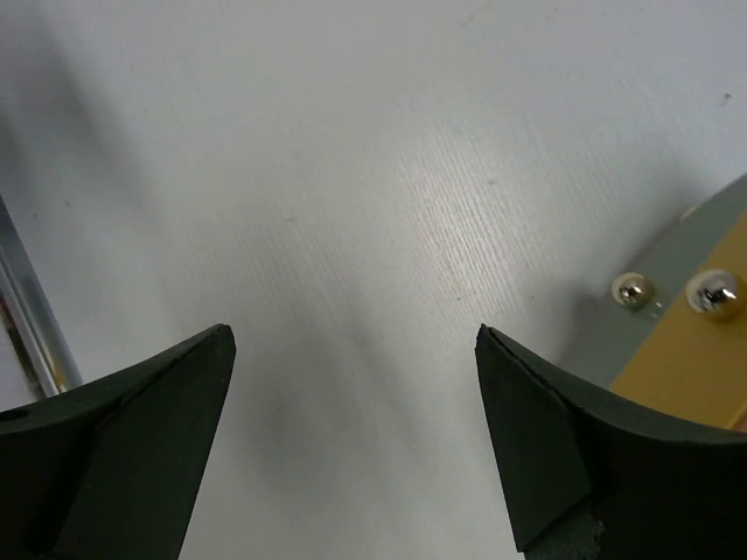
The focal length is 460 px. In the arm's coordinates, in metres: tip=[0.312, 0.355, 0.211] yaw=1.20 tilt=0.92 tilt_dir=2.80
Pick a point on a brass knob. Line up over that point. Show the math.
Brass knob: at (714, 292)
Where the gripper would land: (375, 317)
Gap right in the picture ≈ 0.148 m
Gap up in the picture ≈ 0.018 m
Picture right, in the arm's axes = (cos(yaw), sin(yaw)) = (cos(1.20), sin(1.20)) = (0.362, 0.932)
Picture up, in the arm's axes = (-sin(yaw), cos(yaw)) = (-0.932, 0.362)
Move = gap right · picture right + gap up · picture up = 0.148 · (0.362, 0.932) + 0.018 · (-0.932, 0.362) = (0.037, 0.144) m
Goal = tip + move = (0.312, 0.355) + (0.037, 0.144) = (0.349, 0.499) m
Distance to move = √(0.037² + 0.144²) = 0.149 m
Lined up before the move (within 0.02 m)? 0.149 ≥ 0.02, so no
